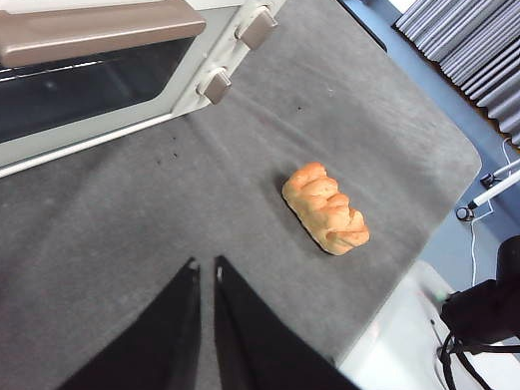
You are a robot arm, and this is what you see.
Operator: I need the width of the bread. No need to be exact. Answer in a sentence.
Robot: That'd be about 6 centimetres.
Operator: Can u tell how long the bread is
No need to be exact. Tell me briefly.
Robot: 10 centimetres, roughly.
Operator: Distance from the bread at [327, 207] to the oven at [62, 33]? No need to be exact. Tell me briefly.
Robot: About 35 centimetres.
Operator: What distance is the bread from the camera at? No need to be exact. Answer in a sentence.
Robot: I'd say 48 centimetres.
